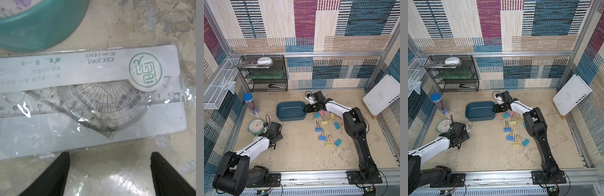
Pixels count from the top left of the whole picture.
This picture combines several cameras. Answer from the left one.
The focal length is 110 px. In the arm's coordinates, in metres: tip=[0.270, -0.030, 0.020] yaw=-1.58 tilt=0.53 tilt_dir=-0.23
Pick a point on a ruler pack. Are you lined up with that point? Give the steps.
Ruler pack: at (78, 102)
Going straight down, the gripper lands at: (112, 154)
Error right in the image ≈ -0.029 m
Error up in the image ≈ 0.045 m
Image right, in the arm's axes = (cos(yaw), sin(yaw)) = (cos(-1.58), sin(-1.58)) = (-0.009, -1.000)
Image up, in the arm's axes = (-sin(yaw), cos(yaw)) = (1.000, -0.009)
Move = error right · image right + error up · image up = -0.029 · (-0.009, -1.000) + 0.045 · (1.000, -0.009) = (0.045, 0.029) m
Target = tip + move = (0.270, -0.030) + (0.045, 0.029) = (0.315, -0.001) m
Distance to move = √(0.045² + 0.029²) = 0.054 m
Lined up (within 0.02 m)? 0.054 ≥ 0.02, so no
